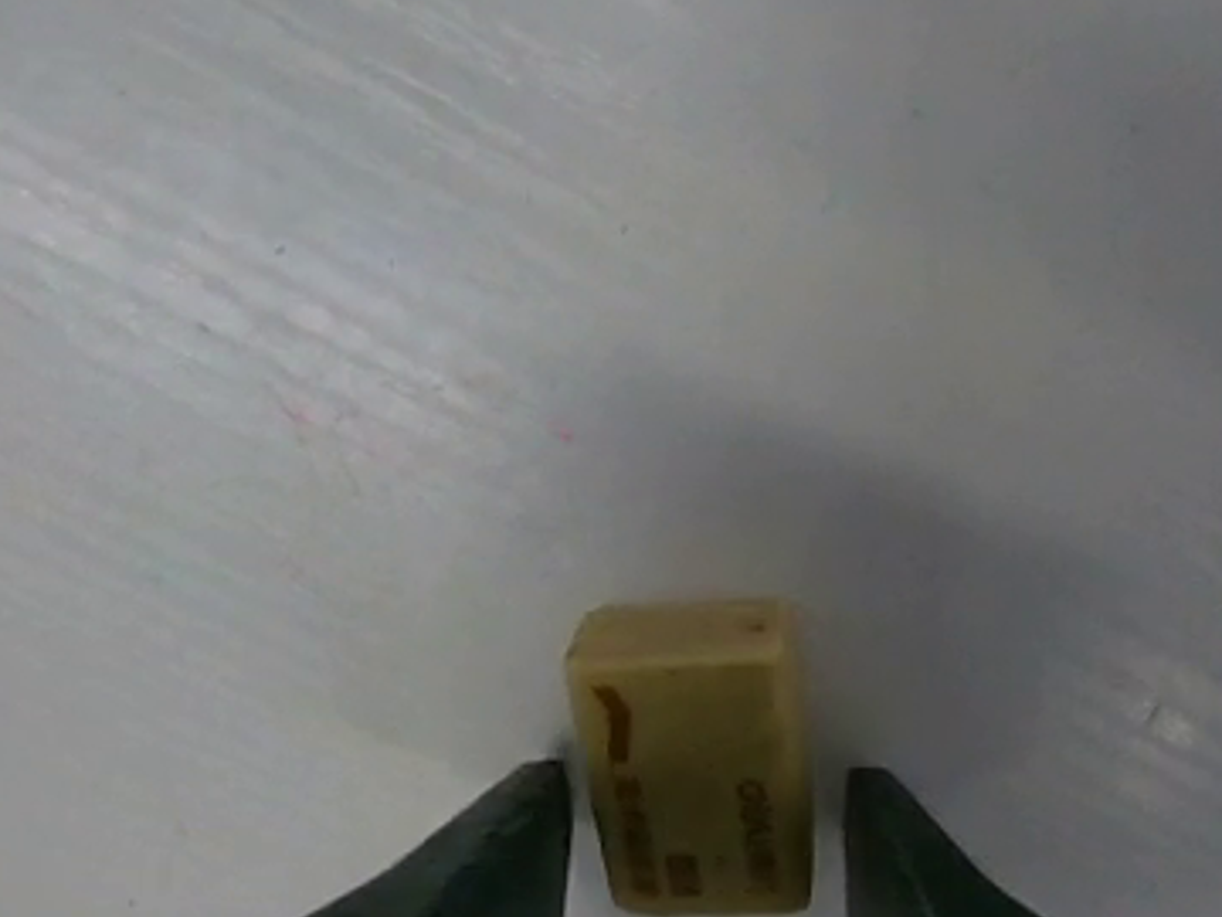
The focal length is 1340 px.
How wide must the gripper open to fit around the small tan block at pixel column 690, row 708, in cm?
2.2 cm
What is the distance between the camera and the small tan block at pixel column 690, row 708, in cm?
13.0 cm
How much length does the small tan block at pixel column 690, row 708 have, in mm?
33 mm
